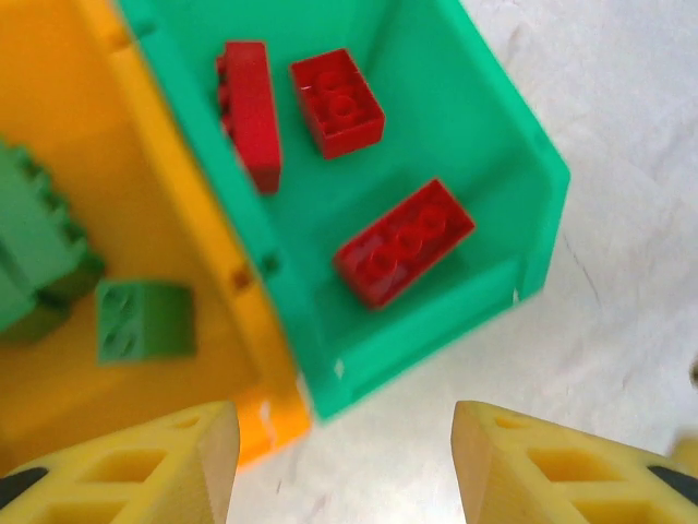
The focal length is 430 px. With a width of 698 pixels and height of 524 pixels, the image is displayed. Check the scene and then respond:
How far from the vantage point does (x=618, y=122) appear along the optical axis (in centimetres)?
27.3

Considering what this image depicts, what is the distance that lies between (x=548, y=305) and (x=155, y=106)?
21.1 centimetres

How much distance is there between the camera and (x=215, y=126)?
134 mm

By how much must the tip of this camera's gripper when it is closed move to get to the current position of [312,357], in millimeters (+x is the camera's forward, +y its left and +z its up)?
(47, 11, 5)

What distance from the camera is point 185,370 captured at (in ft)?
0.615

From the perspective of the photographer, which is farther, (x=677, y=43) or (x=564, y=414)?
(x=677, y=43)

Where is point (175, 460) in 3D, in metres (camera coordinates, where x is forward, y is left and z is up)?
(0.065, 0.026, -0.030)

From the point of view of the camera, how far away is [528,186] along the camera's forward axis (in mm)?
169

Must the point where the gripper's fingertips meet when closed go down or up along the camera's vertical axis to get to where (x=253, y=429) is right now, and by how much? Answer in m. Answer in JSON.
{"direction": "down", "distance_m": 0.024}

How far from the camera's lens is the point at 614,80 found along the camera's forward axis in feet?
0.921

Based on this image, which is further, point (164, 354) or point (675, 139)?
point (675, 139)

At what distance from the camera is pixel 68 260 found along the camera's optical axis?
0.159 meters

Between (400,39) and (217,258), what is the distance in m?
0.138

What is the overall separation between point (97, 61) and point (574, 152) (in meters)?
0.258

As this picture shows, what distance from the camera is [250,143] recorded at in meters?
0.184

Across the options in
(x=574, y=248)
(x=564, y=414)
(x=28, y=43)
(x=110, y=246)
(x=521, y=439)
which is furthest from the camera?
(x=574, y=248)

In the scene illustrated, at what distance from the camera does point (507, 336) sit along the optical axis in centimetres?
22.5

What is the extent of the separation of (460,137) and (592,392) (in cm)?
15.4

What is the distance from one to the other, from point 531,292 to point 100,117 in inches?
8.39

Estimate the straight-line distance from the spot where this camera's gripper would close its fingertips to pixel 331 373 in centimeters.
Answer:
5.7

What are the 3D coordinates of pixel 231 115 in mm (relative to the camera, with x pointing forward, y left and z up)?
(185, 48, 64)

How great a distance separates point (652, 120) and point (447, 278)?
0.192 m

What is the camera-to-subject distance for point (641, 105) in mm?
280

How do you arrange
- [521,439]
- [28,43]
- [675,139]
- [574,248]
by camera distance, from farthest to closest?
1. [675,139]
2. [574,248]
3. [28,43]
4. [521,439]

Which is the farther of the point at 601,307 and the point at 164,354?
the point at 601,307

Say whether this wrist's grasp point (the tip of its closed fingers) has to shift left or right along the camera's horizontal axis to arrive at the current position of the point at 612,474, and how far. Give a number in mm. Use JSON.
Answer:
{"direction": "right", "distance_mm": 39}

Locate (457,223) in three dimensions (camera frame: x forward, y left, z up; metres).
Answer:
(0.205, -0.055, 0.019)
